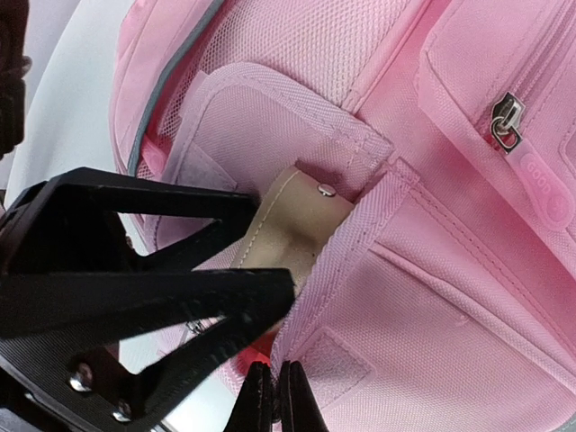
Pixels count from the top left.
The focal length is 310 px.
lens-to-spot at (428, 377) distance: 9 centimeters.
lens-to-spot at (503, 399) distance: 9 centimeters.
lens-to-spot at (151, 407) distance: 8 centimeters.
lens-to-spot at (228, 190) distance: 13 centimeters.
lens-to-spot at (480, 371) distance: 9 centimeters.
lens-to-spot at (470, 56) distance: 8 centimeters.
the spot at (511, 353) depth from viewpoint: 8 centimeters.
